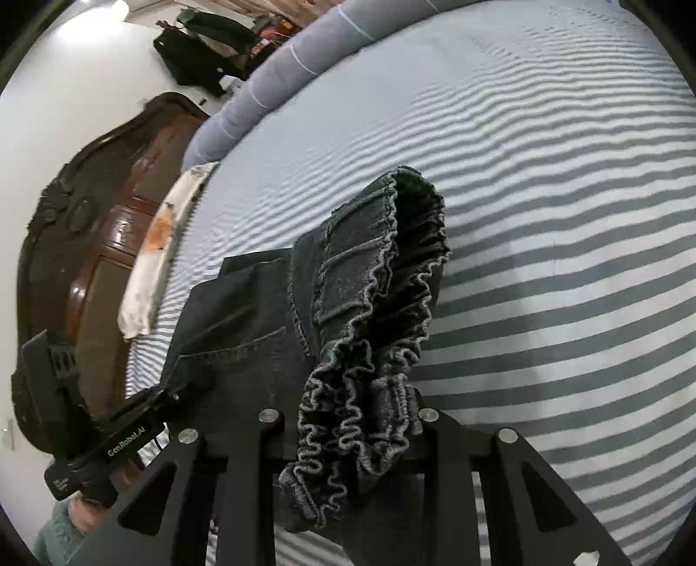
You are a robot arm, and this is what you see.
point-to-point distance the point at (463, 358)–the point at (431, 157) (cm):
17.1
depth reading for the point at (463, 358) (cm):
13.7
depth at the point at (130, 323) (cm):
63.5
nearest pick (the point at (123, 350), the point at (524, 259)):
point at (524, 259)
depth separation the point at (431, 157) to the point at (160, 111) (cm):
87.2
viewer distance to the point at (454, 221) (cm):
17.3
